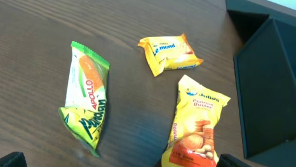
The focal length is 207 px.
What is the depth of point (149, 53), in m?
0.289
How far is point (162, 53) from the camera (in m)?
0.280
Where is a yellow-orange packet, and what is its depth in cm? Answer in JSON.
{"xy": [197, 129], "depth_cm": 21.2}
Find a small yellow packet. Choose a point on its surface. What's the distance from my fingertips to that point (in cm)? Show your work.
Where the fingertips would meet: pixel (117, 163), depth ≈ 9.5 cm
Small yellow packet: pixel (170, 54), depth ≈ 28.2 cm
Forward = object depth - fingertip depth = 28.2 - 9.5 = 18.7 cm
Right of the fingertips ≈ 7.0 cm
Down from the fingertips ≈ -8.3 cm
Distance = sqrt(forward^2 + right^2 + down^2) = sqrt(18.7^2 + 7.0^2 + (-8.3)^2) = 21.6 cm
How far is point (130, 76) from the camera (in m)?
0.275
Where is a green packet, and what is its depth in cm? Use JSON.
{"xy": [85, 97], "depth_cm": 21.3}
